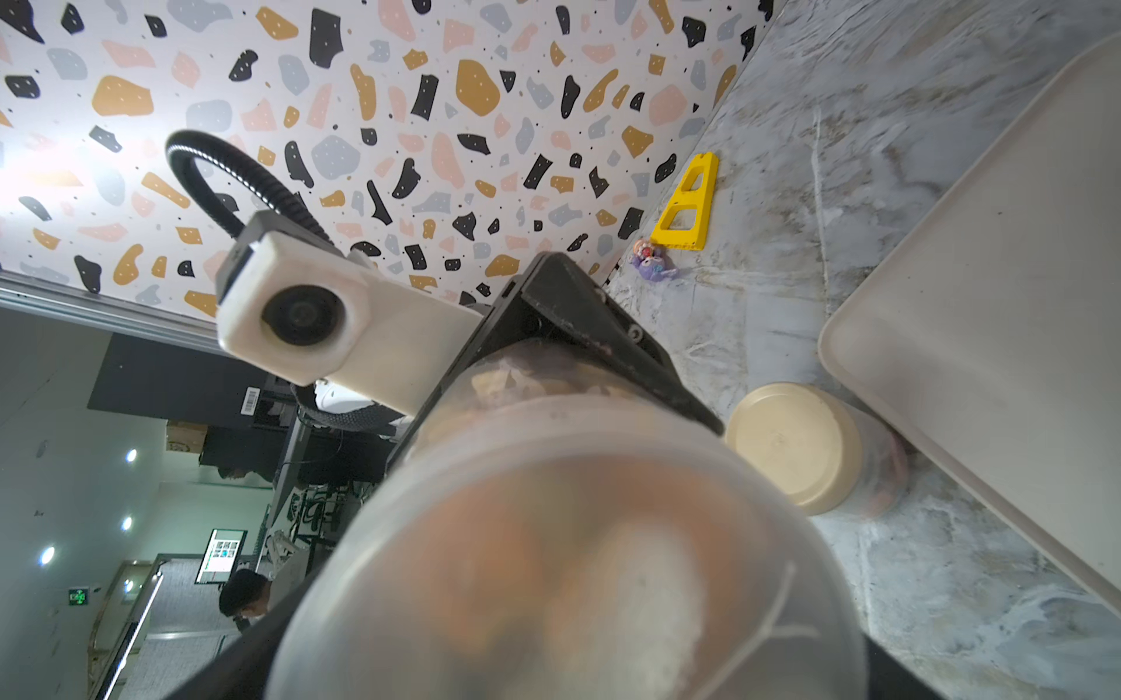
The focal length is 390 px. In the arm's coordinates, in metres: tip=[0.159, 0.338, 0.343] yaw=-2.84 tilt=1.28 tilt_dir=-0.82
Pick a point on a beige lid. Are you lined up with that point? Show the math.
Beige lid: at (791, 429)
Where the gripper would land if lowered straight down: (971, 606)
Offset right in the image ≈ -0.024 m
Offset up in the image ≈ 0.092 m
Image right, in the arm's axes = (cos(yaw), sin(yaw)) = (cos(-2.84), sin(-2.84)) = (-0.955, -0.297)
Image up, in the arm's axes = (-sin(yaw), cos(yaw)) = (0.297, -0.955)
Move = offset right × image right + offset up × image up = -0.024 × (-0.955, -0.297) + 0.092 × (0.297, -0.955) = (0.050, -0.081) m
Goal = tip + move = (0.159, 0.338) + (0.050, -0.081) = (0.209, 0.257) m
Distance to move = √(0.050² + (-0.081)²) = 0.095 m
Lined up (within 0.02 m)? 0.095 ≥ 0.02, so no
